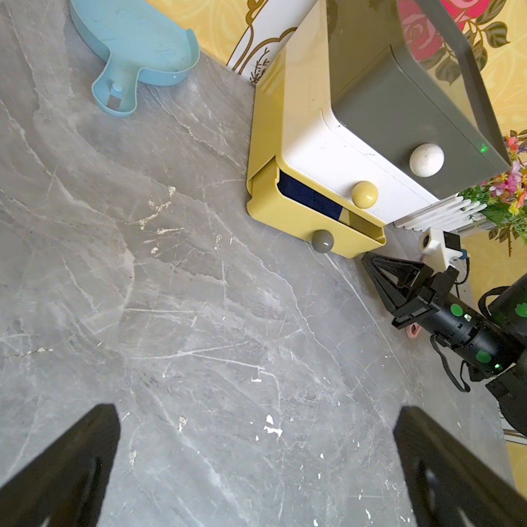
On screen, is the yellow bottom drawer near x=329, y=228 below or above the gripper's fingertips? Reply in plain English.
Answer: In the image, the yellow bottom drawer near x=329, y=228 is above the gripper's fingertips.
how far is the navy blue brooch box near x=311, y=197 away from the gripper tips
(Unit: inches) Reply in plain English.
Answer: The distance separating the navy blue brooch box near x=311, y=197 from the fingertips is 11.5 in.
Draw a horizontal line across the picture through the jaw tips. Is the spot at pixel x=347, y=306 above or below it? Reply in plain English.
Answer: In the picture, the spot at pixel x=347, y=306 is above the jaw tips.
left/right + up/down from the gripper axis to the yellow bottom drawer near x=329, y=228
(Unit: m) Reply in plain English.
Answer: The sideways and vertical offset from the gripper's axis to the yellow bottom drawer near x=329, y=228 is 0.097 m to the right and 0.051 m down.
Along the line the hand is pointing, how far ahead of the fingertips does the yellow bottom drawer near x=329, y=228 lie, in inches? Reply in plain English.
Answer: In the gripper's forward direction, the gap from the tips to the yellow bottom drawer near x=329, y=228 measures 11.1 in.
